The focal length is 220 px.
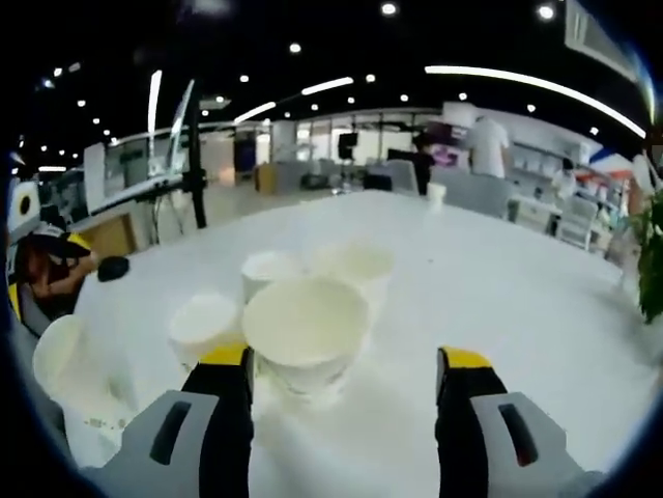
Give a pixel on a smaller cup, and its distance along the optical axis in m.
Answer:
[205, 325], 0.104 m

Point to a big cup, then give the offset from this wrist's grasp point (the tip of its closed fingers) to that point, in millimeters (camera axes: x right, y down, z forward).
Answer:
(306, 332), offset (-31, -12, -15)

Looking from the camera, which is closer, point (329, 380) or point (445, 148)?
point (329, 380)

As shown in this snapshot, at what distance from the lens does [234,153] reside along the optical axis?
5050 millimetres

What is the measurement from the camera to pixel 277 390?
0.15 m

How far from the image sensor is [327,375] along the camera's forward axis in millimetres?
103

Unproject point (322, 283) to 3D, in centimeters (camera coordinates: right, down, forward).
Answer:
(-1.3, 2.1, 14.4)

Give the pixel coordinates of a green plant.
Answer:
[651,259]

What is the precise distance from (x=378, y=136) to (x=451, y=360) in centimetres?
600.6

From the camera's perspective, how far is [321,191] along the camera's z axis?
530.9 cm

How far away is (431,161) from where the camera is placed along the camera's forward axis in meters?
1.97

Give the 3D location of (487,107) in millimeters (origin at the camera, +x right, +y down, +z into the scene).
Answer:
(3178, -3175, 3206)

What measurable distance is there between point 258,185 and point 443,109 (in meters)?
4.92

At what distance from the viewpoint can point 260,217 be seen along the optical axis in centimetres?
58.8

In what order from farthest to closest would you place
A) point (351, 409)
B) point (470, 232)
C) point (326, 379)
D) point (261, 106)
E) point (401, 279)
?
point (261, 106) → point (470, 232) → point (401, 279) → point (351, 409) → point (326, 379)

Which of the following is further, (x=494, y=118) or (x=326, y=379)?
(x=494, y=118)

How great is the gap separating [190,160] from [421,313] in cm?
72.5

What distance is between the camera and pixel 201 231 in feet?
1.59

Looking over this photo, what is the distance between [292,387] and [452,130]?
10.289 ft

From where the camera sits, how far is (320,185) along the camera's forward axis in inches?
219.92
